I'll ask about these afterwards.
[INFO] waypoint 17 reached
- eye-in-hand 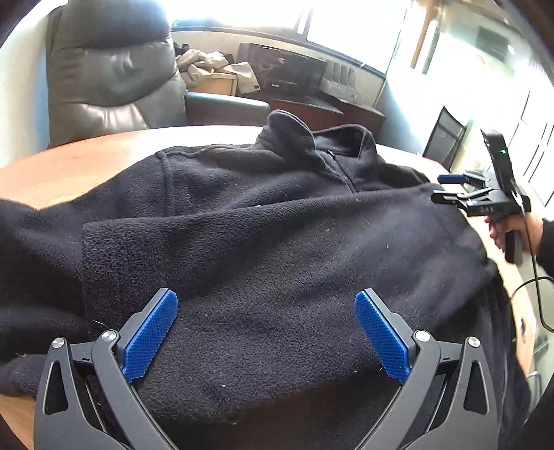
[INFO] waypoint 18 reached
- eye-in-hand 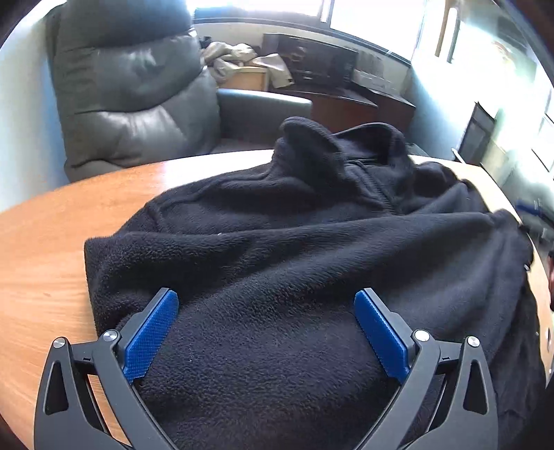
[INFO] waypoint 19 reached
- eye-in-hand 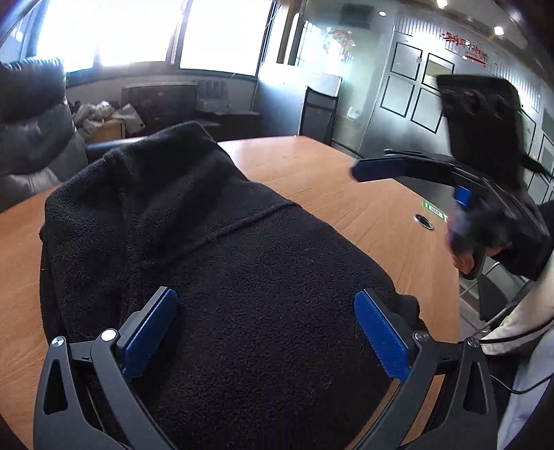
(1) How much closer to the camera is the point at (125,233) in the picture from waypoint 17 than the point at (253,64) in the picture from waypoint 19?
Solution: 178.3cm
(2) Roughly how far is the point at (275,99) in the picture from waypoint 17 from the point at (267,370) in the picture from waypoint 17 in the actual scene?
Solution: 129.4cm
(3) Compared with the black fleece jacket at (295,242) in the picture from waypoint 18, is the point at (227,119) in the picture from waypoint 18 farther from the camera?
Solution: yes
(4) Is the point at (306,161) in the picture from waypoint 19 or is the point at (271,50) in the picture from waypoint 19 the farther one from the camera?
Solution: the point at (271,50) in the picture from waypoint 19
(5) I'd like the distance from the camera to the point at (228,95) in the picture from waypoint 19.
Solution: 187.7cm
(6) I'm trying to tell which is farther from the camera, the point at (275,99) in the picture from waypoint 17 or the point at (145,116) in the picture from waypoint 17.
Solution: the point at (275,99) in the picture from waypoint 17
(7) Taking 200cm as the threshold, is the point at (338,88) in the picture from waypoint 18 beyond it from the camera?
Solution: no
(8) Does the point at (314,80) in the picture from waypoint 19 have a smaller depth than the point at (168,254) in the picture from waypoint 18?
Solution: no
